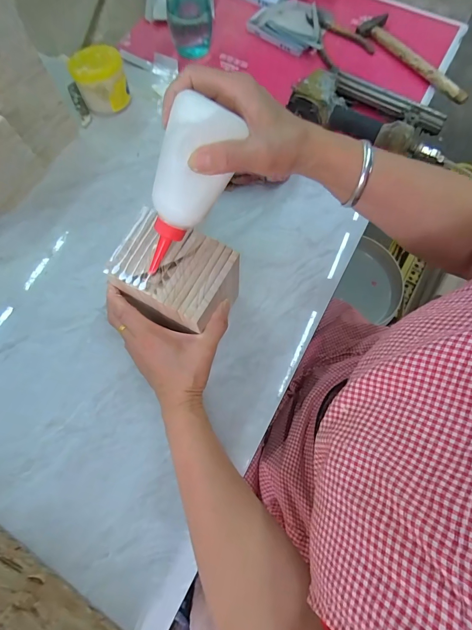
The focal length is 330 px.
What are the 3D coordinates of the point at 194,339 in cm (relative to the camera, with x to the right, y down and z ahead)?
(-4.5, 2.6, 35.2)

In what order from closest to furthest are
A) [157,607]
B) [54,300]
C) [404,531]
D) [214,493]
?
[404,531] < [214,493] < [157,607] < [54,300]

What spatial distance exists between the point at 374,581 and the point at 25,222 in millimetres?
551

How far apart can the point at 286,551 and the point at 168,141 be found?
34.5 cm

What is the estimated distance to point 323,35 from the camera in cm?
64.5

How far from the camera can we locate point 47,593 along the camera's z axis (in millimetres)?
302

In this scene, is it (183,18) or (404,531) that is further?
(183,18)

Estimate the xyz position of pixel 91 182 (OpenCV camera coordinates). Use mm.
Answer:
(-219, -200, 496)

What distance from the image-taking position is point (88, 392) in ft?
1.304

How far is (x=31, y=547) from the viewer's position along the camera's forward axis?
1.135 feet

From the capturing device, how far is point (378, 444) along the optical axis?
0.200 meters

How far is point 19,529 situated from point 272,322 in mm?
366

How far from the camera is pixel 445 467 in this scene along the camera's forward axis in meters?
0.173

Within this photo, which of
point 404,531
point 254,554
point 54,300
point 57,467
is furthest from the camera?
point 54,300

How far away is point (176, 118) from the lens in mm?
251

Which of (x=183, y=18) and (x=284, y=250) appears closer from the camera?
(x=284, y=250)

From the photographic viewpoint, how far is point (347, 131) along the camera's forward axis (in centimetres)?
52.0

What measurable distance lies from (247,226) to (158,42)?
1.435ft

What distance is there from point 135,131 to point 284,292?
36.4 cm

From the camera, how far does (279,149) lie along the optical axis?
10.60 inches

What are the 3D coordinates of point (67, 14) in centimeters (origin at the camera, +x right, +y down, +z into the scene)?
(-36.1, -64.2, 70.1)

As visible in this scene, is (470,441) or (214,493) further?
(214,493)

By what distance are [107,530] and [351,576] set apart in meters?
0.286
